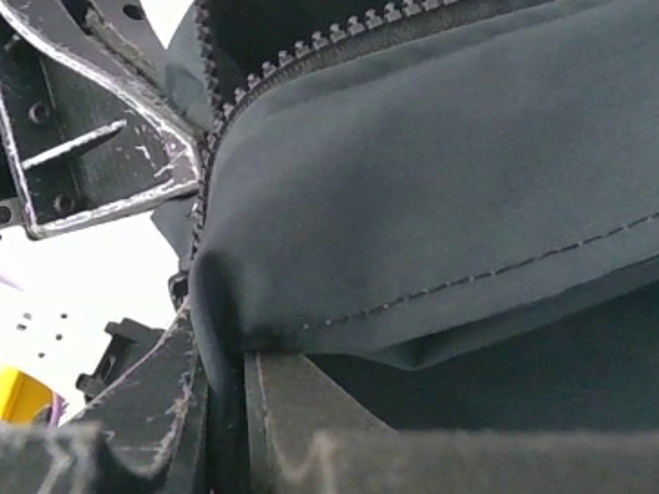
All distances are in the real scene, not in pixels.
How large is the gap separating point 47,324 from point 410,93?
46.6 cm

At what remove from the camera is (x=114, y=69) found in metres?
0.185

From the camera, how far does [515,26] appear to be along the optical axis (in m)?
0.128

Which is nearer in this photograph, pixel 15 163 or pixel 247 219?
pixel 247 219

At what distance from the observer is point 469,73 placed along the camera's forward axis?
123 mm

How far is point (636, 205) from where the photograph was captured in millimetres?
123

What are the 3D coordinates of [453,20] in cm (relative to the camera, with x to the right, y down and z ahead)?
(2.2, -4.1, 13.0)

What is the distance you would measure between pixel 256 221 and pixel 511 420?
8.8cm

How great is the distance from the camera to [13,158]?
0.213m

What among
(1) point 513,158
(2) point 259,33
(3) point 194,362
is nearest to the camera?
(3) point 194,362

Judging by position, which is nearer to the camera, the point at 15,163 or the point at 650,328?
the point at 650,328

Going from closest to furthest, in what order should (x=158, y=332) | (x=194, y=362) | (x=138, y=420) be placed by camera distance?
(x=138, y=420) < (x=194, y=362) < (x=158, y=332)

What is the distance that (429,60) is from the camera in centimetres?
12.6

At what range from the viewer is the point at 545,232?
0.122 metres

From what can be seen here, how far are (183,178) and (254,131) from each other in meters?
0.054

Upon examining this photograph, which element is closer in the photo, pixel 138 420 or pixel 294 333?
pixel 138 420

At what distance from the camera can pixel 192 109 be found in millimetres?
174

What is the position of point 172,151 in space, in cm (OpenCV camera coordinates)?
(-3.9, -2.4, 17.1)

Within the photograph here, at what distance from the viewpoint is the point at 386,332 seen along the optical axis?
11.5 cm

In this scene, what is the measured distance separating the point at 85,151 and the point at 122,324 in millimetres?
350

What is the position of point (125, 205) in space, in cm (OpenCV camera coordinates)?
(-5.6, -1.2, 18.9)

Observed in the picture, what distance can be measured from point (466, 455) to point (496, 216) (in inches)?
3.55
